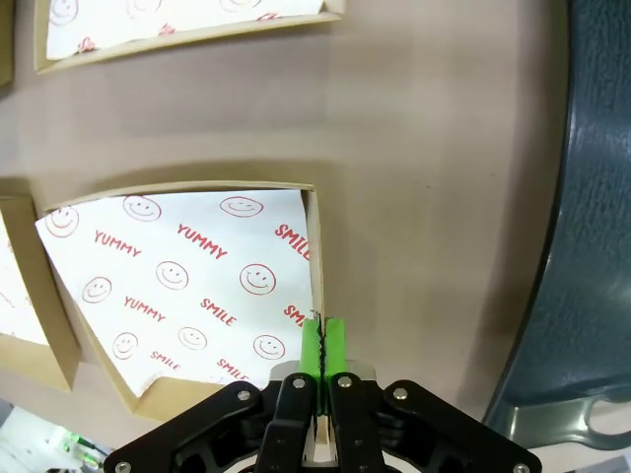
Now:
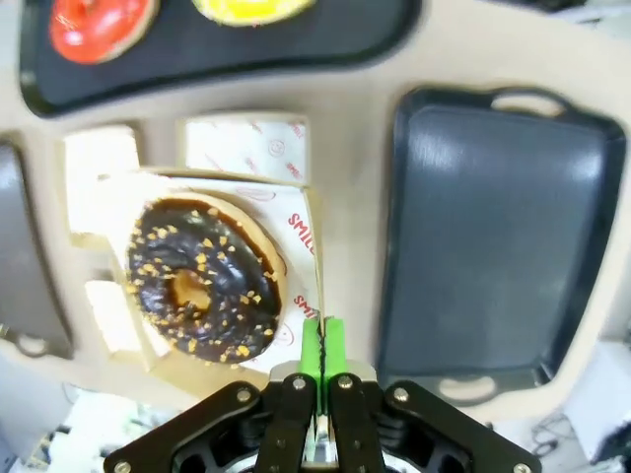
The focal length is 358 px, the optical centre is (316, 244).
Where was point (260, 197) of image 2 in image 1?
moved
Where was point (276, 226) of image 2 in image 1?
moved
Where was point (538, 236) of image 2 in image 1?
out of view
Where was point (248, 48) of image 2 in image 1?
out of view
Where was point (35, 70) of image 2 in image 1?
out of view
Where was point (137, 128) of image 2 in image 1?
out of view
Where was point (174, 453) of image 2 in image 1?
on the gripper
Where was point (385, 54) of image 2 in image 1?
out of view
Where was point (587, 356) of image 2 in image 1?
out of view
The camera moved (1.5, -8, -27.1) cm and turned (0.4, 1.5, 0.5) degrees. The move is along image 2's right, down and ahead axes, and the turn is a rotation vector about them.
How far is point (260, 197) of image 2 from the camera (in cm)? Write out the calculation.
Same point in image 1: it moved, so can't triangulate
Depth ≈ 13.3 cm
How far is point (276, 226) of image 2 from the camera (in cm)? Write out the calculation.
Same point in image 1: it moved, so can't triangulate
Depth ≈ 13.7 cm
